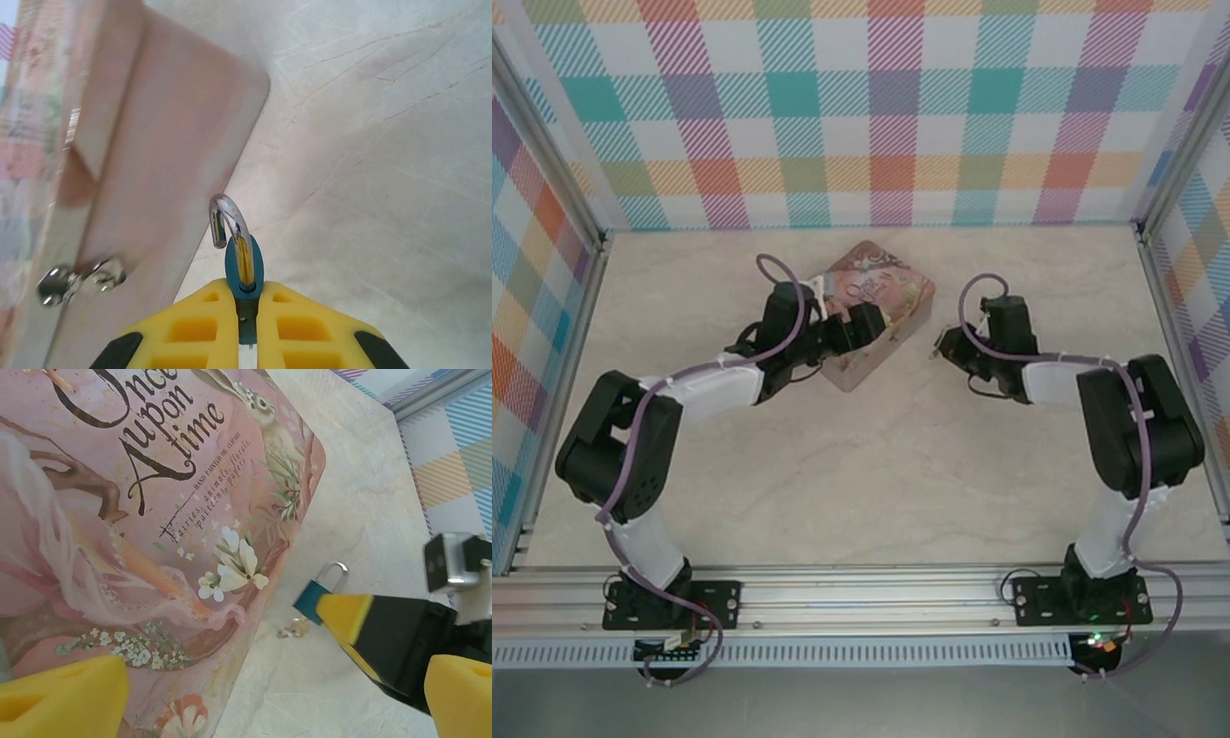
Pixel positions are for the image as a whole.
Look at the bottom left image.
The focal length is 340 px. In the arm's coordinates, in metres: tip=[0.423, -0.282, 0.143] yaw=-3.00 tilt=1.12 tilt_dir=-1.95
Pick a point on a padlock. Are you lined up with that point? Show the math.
Padlock: at (310, 593)
Spot straight below the gripper: (190, 681)
Offset right in the image ≈ 0.124 m
Offset up in the image ≈ 0.067 m
Image right, in the arm's axes = (cos(yaw), sin(yaw)) = (cos(-3.00), sin(-3.00)) = (-0.990, -0.141)
Image up, in the arm's axes = (-sin(yaw), cos(yaw)) = (0.141, -0.990)
Move = offset right × image right + offset up × image up = 0.124 × (-0.990, -0.141) + 0.067 × (0.141, -0.990) = (-0.113, -0.084) m
Target = tip + move = (0.423, -0.282) + (-0.113, -0.084) = (0.310, -0.366) m
Length of the move = √((-0.113)² + (-0.084)²) = 0.141 m
Lined up (within 0.02 m)? 0.141 ≥ 0.02, so no
